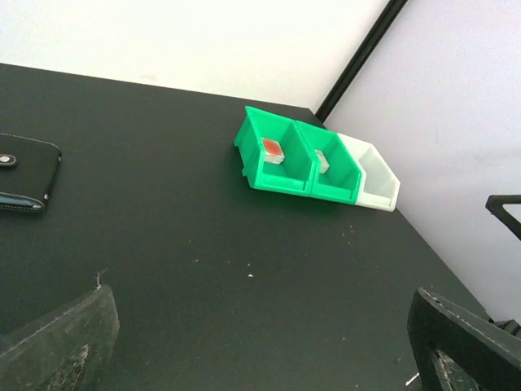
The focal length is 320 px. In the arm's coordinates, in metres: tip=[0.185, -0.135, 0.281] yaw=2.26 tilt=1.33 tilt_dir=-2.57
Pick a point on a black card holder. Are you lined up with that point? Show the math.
Black card holder: at (29, 160)
Going straight down, the gripper lands: below the image
Offset right in the image ≈ -0.208 m
Offset up in the image ≈ 0.280 m
Image right, in the arm's axes = (cos(yaw), sin(yaw)) = (cos(2.26), sin(2.26)) = (-0.636, 0.772)
Image up, in the arm's axes = (-sin(yaw), cos(yaw)) = (-0.772, -0.636)
Move = offset right * image right + offset up * image up = -0.208 * (-0.636, 0.772) + 0.280 * (-0.772, -0.636) = (-0.084, -0.339) m
New position = tip + move = (0.185, -0.135) + (-0.084, -0.339) = (0.101, -0.474) m
Distance to move = sqrt((-0.084)^2 + (-0.339)^2) = 0.349 m
Lined up (within 0.02 m)? 0.349 >= 0.02, so no
